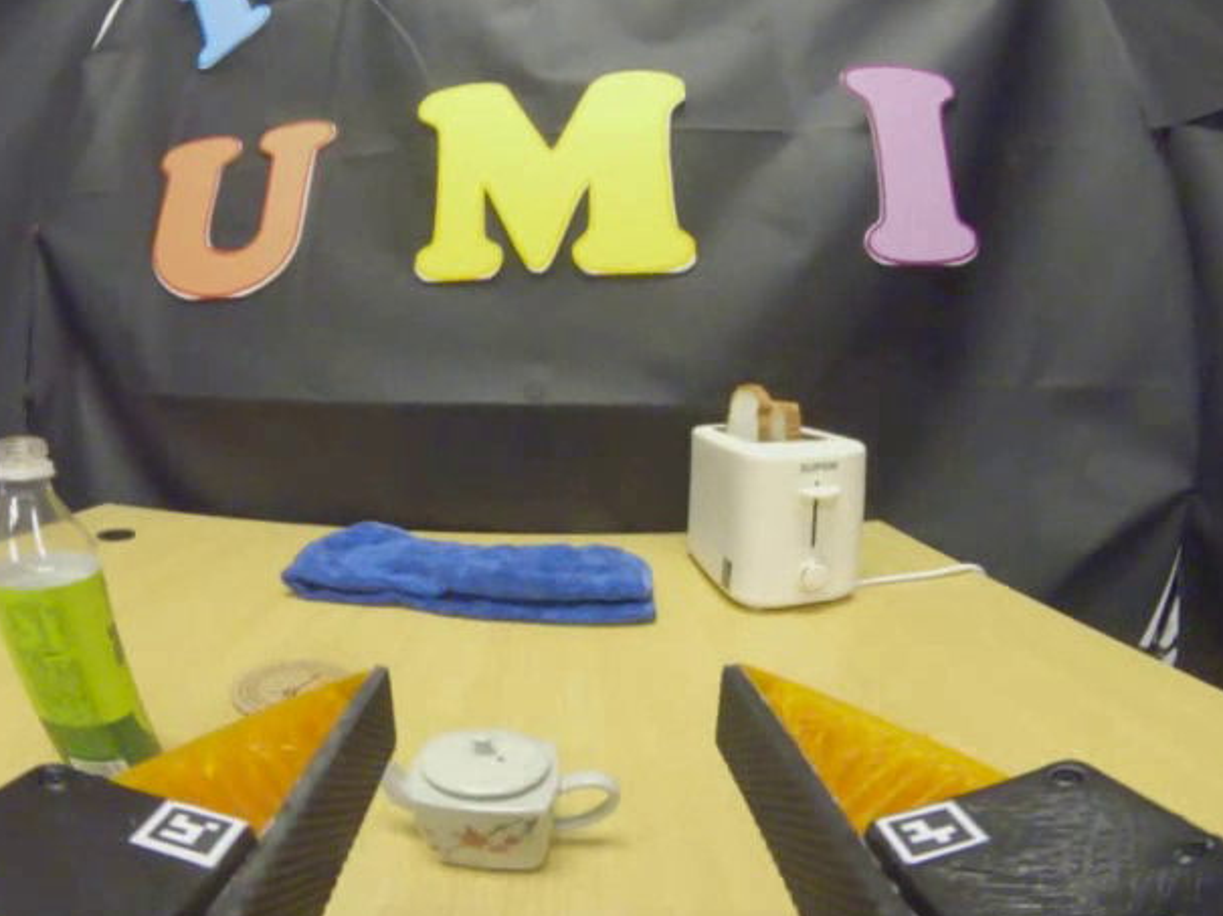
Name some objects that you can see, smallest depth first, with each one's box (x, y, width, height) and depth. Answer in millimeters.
white teapot: [384, 730, 237, 139]; 198 mm
round wooden coaster: [232, 659, 112, 55]; 365 mm
white toaster: [687, 425, 178, 184]; 522 mm
blue towel: [283, 522, 372, 103]; 588 mm
purple letter: [841, 65, 137, 202]; 679 mm
yellow letter: [414, 71, 283, 212]; 774 mm
orange letter: [152, 121, 184, 180]; 862 mm

